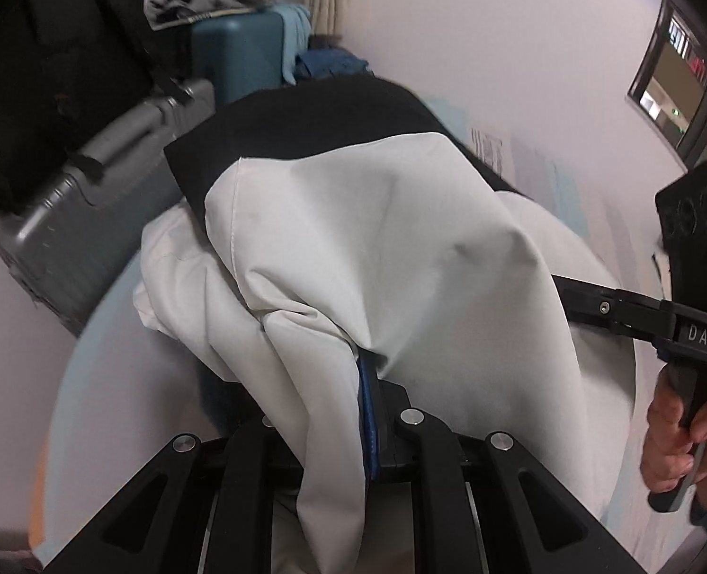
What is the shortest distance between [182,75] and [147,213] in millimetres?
256

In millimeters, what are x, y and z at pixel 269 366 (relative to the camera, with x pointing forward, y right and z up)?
(87, -26, -25)

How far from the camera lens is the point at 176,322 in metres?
0.096

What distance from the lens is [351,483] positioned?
0.214ft

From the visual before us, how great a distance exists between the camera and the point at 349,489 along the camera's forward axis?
6.5cm

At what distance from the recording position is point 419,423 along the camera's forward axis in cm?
7.5

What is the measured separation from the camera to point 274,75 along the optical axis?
530mm

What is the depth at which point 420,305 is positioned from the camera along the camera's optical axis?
10.8cm

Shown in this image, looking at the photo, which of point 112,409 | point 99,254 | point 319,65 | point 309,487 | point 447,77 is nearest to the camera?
point 309,487

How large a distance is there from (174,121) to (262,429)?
482mm

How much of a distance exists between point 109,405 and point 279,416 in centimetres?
23.2

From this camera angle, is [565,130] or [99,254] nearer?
[99,254]

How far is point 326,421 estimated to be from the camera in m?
0.073

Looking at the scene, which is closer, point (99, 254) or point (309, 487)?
point (309, 487)

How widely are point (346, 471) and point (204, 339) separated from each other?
6.7 centimetres

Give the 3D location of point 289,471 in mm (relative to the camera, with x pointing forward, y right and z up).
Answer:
(65, -17, -49)

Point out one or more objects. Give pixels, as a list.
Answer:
- white-and-black garment [392, 249]

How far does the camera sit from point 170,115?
0.329 metres
